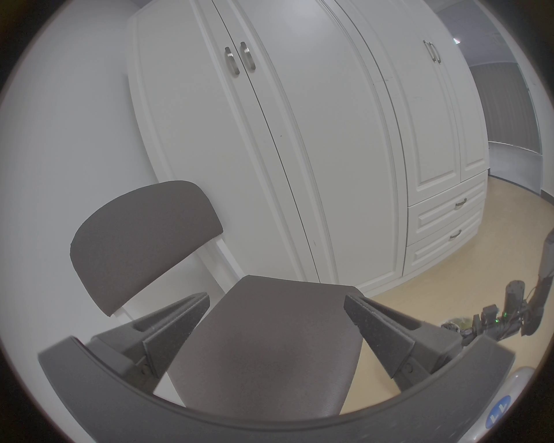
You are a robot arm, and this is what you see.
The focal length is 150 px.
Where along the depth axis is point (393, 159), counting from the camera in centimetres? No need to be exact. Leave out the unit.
38

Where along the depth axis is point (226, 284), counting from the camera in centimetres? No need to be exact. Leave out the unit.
57

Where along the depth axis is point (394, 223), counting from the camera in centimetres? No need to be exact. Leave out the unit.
46

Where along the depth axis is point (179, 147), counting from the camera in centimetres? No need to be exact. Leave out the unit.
37

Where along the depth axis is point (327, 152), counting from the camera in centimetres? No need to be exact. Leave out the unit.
38

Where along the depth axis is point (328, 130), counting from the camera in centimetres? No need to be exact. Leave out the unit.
36

